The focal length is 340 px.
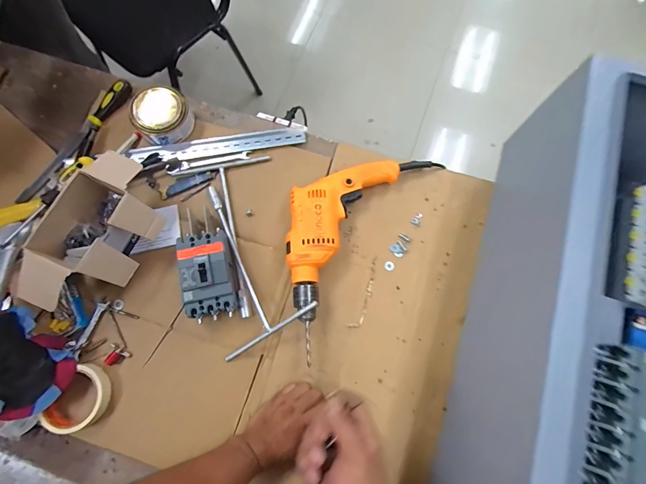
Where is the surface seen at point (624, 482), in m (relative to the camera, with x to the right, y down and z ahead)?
(0.335, 0.268, 0.383)

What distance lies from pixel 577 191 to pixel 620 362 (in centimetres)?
21.8

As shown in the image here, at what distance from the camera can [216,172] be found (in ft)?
2.113

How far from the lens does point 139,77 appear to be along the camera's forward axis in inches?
40.27

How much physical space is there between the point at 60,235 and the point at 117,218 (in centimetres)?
11.5

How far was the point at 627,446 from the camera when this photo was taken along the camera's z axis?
39.1 cm

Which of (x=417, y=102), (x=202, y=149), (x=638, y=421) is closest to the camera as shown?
(x=638, y=421)

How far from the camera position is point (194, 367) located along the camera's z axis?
0.569 m

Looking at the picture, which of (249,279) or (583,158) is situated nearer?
(583,158)

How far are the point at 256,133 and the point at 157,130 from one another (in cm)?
17.8

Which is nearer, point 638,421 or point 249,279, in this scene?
point 638,421

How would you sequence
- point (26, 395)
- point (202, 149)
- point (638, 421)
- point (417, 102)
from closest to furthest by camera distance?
point (638, 421) < point (26, 395) < point (202, 149) < point (417, 102)

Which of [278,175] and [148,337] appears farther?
[278,175]

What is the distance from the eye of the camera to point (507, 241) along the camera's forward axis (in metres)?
0.727

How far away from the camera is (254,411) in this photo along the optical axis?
0.542m

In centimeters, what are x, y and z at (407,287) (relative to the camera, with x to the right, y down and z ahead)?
(14.5, 7.8, 59.1)

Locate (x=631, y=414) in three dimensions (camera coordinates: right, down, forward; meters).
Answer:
(0.358, 0.201, 0.399)

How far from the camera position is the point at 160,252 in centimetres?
59.9

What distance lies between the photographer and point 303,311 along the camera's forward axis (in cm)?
53.0

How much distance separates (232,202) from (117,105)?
324 millimetres

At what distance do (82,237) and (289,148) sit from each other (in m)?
0.390

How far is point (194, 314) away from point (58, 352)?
217mm

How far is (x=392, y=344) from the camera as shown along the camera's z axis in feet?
1.865
